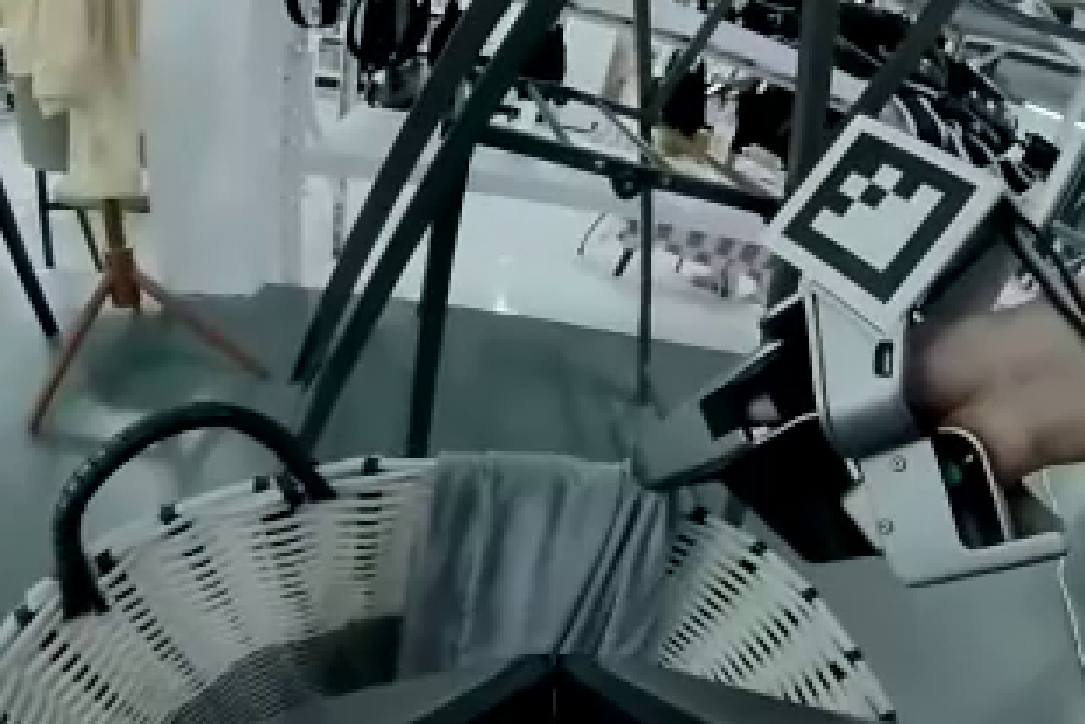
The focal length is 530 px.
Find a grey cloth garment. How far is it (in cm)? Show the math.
Pixel: (533, 554)
Opposite edges: (411, 564), (666, 564)
Span in the image = 666 - 411 = 255 px
True span ≈ 13.6 cm
Distance from the camera = focal length × true span / span in the image = 530 × 13.6 / 255 = 28.3 cm
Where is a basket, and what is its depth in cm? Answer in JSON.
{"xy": [246, 578], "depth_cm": 24.2}
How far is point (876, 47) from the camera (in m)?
1.046
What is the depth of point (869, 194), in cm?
16.2
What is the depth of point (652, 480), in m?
0.252
